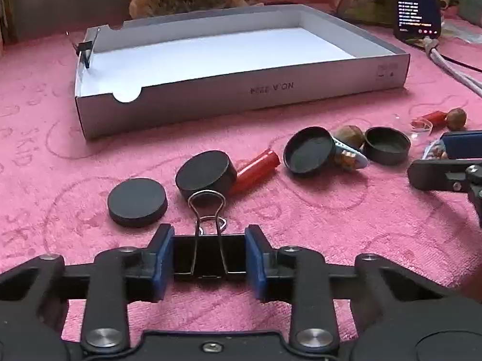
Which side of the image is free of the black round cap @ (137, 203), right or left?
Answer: right
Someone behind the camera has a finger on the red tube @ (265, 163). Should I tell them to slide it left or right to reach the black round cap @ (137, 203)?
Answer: left
